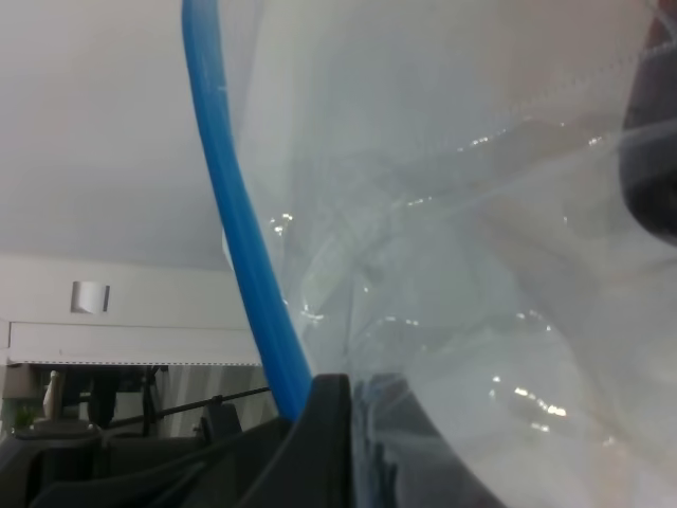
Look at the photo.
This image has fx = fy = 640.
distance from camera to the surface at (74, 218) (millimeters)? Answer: Somewhere near 910mm.
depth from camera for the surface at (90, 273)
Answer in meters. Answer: I'd estimate 1.428m.
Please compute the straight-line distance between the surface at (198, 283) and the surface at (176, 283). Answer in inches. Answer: Estimated: 2.0in.
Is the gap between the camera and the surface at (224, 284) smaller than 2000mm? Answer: Yep
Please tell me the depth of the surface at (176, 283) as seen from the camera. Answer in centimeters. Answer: It's about 149.4cm away.
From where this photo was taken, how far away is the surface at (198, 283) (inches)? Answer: Close to 59.4in.
